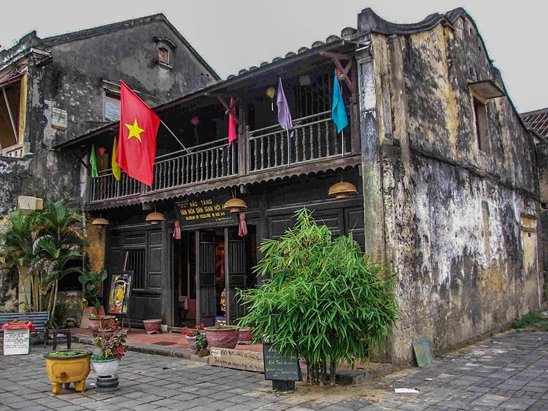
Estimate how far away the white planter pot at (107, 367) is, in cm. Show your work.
Opposite edges: (92, 367), (119, 365)
Real size ≈ 37.2 cm
Size in the image = √((119 − 92)² + (367 − 365)²) = 27 px
Focal length ≈ 480 px
Depth = focal length × real size / size in the image = 480 × 37.2 / 27 = 661.3 cm
